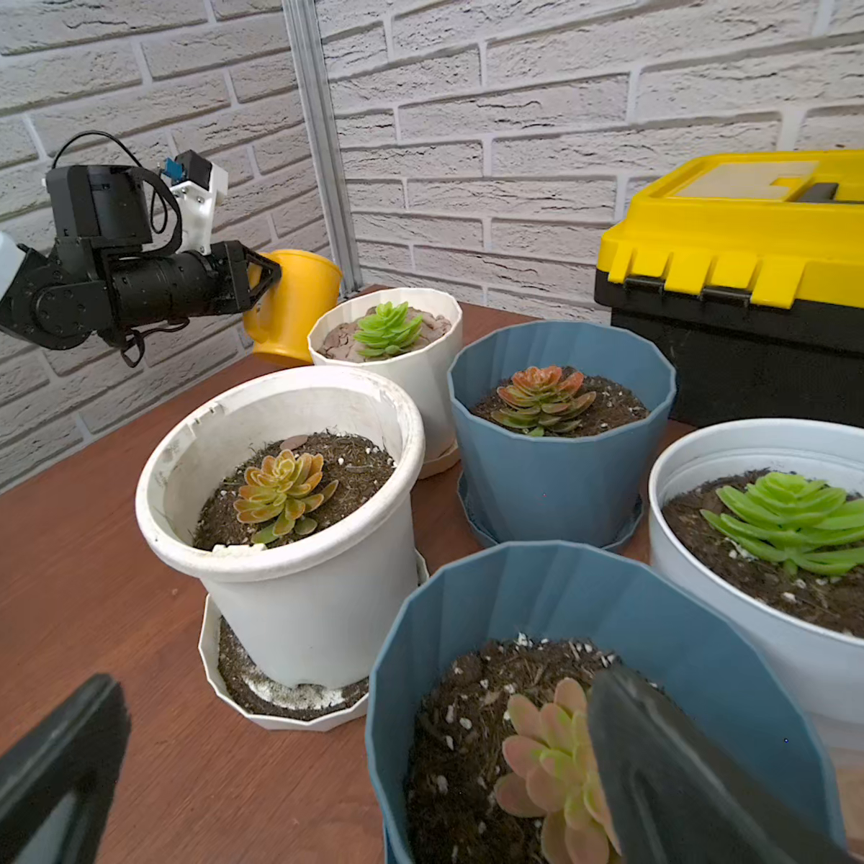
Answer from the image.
Along the tool's pointing axis, how far past the tip is the blue ribbed pot @ (555, 591)? (in inches)

4.1 inches

hmm, the pink-green succulent @ (546, 754)... left of my hand or right?

Right

Looking down the gripper's axis, how far ahead of the tips is the pink-green succulent @ (546, 754)? (in inches)

1.7 inches

What lateral correction lines the TCP up with the blue ribbed pot @ (555, 591)? (in inches)

Right by 3.4 inches

